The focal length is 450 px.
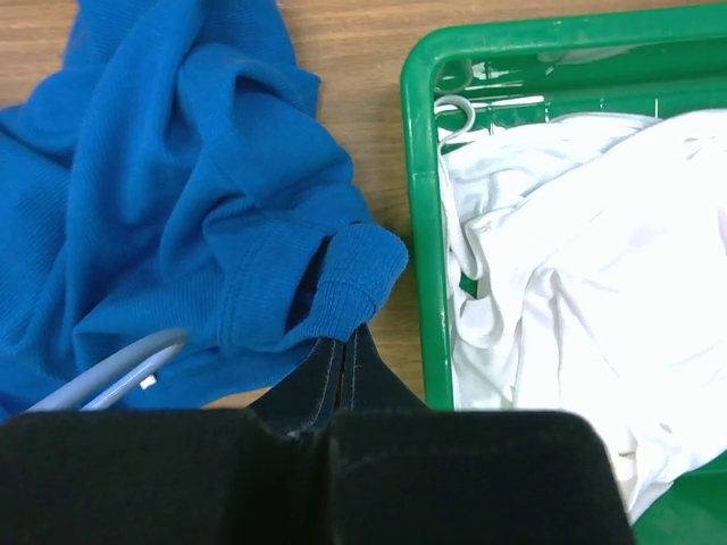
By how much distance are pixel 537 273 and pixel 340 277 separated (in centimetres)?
12.4

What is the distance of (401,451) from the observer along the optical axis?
3.2 cm

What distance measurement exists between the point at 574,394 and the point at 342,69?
19.9cm

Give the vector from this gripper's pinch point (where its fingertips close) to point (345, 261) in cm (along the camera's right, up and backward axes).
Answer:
(0.0, 2.4, 0.8)

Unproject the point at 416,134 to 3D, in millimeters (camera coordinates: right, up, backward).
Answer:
(18, 51, -163)

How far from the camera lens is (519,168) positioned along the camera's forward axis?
8.57 inches

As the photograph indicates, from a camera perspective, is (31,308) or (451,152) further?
(451,152)

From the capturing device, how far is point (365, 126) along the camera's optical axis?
0.222 m

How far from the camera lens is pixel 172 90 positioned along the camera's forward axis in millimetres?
165

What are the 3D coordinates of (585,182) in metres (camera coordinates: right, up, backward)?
(0.106, 0.045, -0.215)

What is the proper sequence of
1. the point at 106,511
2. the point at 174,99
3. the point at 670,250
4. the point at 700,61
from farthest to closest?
the point at 670,250, the point at 700,61, the point at 174,99, the point at 106,511

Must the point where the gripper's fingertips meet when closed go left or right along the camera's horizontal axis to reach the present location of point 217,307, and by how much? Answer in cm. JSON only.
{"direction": "left", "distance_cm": 5.0}

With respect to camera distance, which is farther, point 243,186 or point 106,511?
point 243,186

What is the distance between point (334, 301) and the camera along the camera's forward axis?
0.133m

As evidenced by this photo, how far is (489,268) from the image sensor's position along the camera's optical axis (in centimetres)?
21.8

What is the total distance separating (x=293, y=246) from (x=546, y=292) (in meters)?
0.131

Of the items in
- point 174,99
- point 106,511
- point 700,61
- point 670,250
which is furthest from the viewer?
point 670,250

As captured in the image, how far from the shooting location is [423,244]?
0.172 metres

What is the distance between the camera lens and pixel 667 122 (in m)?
0.208

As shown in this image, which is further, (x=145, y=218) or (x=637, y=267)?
(x=637, y=267)

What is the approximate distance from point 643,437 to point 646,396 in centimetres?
2.2

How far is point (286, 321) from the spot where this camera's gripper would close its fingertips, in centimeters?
2.5

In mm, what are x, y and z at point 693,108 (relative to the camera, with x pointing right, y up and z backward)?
(162, 83, -218)

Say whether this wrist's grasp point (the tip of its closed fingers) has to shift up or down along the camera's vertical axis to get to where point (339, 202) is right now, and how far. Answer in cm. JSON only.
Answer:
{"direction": "up", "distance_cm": 4.8}

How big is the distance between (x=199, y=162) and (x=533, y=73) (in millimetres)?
141

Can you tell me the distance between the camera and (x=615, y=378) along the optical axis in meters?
0.226

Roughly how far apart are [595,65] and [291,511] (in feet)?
0.657
